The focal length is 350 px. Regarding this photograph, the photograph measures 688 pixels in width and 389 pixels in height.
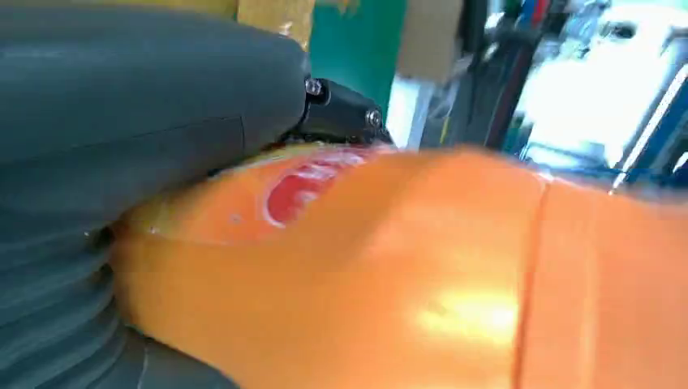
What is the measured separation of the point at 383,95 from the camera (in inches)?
30.10
